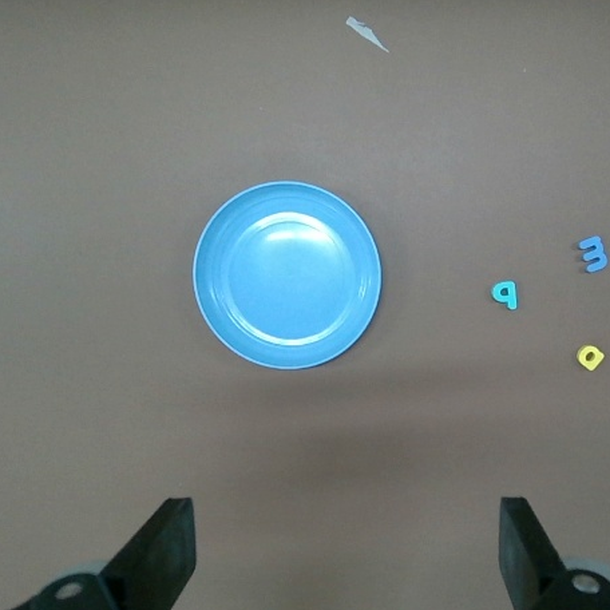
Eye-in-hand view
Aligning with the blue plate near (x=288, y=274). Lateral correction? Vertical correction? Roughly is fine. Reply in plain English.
To face the blue plate near (x=288, y=274) head-on, the hand should translate 9 centimeters to the left and 7 centimeters up.

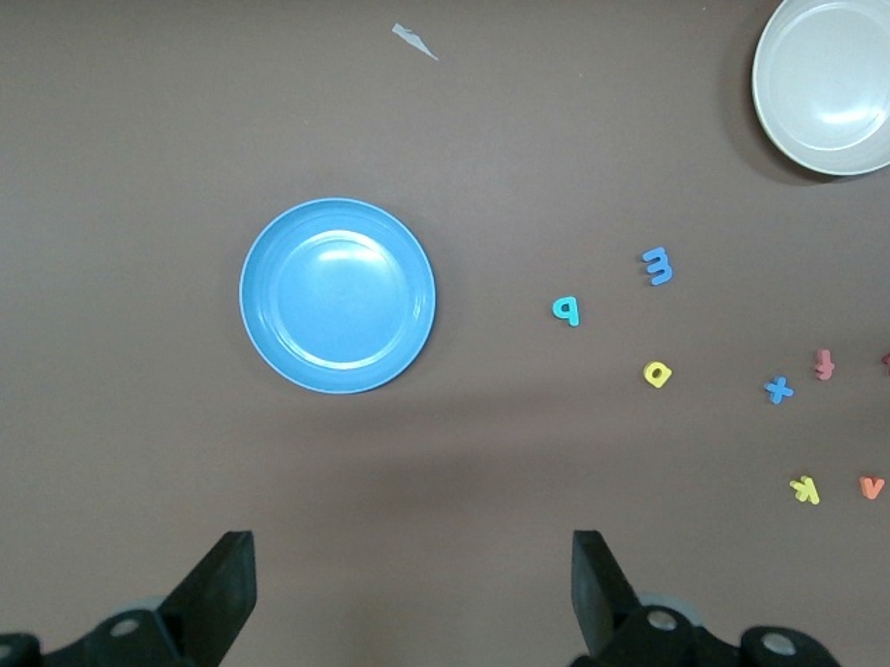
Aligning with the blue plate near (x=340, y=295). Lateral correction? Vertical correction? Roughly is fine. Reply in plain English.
To face the blue plate near (x=340, y=295) head-on, the hand should translate 10 centimeters to the left and 7 centimeters up.

